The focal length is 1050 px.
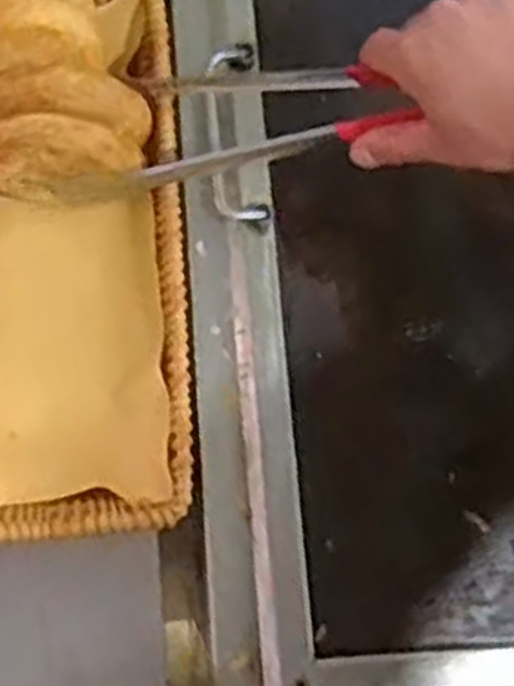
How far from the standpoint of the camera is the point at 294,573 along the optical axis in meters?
0.68

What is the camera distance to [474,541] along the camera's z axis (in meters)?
0.69

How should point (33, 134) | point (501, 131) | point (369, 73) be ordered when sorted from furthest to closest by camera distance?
1. point (33, 134)
2. point (369, 73)
3. point (501, 131)

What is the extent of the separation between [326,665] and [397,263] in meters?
0.25

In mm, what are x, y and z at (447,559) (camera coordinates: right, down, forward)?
(117, 130, 689)

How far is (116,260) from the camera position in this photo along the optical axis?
29.85 inches

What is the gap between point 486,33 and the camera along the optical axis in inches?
20.20

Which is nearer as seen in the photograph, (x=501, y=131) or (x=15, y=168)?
(x=501, y=131)

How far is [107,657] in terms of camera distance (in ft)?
2.35

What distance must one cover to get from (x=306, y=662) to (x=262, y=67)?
391mm

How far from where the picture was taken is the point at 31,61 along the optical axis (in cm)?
69.0

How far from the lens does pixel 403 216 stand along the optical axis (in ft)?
2.36

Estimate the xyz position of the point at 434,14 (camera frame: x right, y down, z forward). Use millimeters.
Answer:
(93, -171, 536)

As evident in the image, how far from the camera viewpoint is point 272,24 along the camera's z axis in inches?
29.32

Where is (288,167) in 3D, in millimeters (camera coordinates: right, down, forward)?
(22, -121, 717)

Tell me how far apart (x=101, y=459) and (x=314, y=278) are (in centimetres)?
18.9

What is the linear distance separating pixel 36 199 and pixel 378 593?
13.26 inches

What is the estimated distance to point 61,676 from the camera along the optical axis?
28.08 inches

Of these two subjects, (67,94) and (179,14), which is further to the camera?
(179,14)

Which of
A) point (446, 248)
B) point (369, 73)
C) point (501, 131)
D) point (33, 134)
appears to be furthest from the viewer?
point (446, 248)

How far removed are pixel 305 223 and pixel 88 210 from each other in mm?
162

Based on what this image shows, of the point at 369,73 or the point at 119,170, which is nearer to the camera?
the point at 369,73

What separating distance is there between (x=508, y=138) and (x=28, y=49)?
1.117 ft
